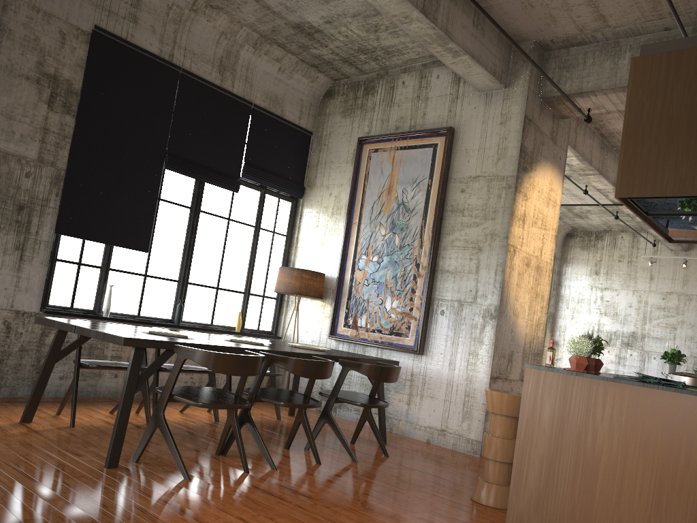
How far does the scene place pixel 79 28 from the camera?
23.0ft

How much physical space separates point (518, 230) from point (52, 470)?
5.82 metres

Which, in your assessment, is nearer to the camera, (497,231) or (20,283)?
(20,283)

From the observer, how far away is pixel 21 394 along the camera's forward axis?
22.3 feet

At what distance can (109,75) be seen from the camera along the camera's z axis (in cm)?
732

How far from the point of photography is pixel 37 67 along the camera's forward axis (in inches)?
263

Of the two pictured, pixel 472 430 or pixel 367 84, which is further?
pixel 367 84

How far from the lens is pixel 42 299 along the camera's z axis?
6965 millimetres

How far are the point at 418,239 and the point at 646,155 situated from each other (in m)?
4.31

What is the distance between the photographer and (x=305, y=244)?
9.77 meters

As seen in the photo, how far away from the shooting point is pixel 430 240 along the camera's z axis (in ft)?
26.8

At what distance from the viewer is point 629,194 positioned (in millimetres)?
4179

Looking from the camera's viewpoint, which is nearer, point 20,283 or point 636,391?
point 636,391

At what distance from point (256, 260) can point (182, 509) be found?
5761 millimetres

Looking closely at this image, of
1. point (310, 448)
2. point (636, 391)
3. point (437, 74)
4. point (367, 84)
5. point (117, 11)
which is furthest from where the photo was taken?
point (367, 84)

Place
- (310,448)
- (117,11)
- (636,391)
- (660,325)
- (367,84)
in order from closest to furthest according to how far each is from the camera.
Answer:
(636,391) → (310,448) → (117,11) → (367,84) → (660,325)

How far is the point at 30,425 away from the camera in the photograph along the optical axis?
5.57 m

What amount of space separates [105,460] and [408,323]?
14.6 feet

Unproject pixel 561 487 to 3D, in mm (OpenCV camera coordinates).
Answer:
(1453, 1404, 4108)

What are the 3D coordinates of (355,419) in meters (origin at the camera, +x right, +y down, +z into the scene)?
(0.10, 1.97, 8.60)

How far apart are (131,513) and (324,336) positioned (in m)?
5.60

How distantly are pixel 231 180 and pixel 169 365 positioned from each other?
9.87ft

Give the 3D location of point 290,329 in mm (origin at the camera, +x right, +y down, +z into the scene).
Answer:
(-924, 786, 9690)
